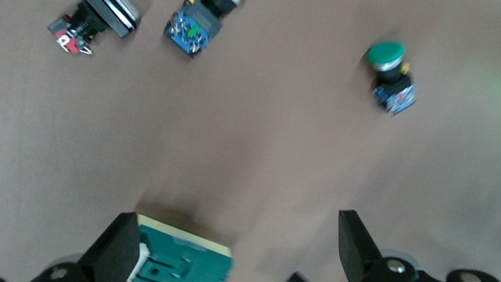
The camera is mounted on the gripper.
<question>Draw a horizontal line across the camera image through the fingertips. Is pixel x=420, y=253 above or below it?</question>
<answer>Below.</answer>
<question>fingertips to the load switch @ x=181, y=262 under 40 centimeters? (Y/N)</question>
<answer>Y.</answer>
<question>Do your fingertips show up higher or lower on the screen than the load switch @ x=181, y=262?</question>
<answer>Higher.</answer>
